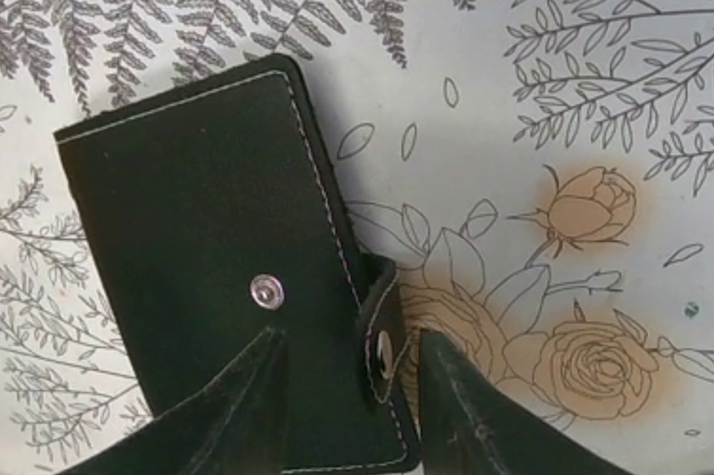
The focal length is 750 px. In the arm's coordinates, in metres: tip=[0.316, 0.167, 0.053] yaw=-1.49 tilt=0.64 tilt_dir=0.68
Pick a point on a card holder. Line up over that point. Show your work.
Card holder: pixel (203, 184)
Going straight down, the gripper lands at: (388, 308)
Gap right in the image ~ -0.046 m
Gap up in the image ~ 0.024 m
Image right, in the arm's axes = (cos(yaw), sin(yaw)) = (cos(-1.49), sin(-1.49)) = (0.081, -0.997)
Image up, in the arm's axes = (-sin(yaw), cos(yaw)) = (0.997, 0.081)
Move = gap right * image right + gap up * image up = -0.046 * (0.081, -0.997) + 0.024 * (0.997, 0.081) = (0.020, 0.048) m
Target = tip + move = (0.316, 0.167) + (0.020, 0.048) = (0.336, 0.215) m
Length of the move = sqrt(0.020**2 + 0.048**2) = 0.052 m
Lined up before moving (within 0.02 m)? 0.052 >= 0.02, so no
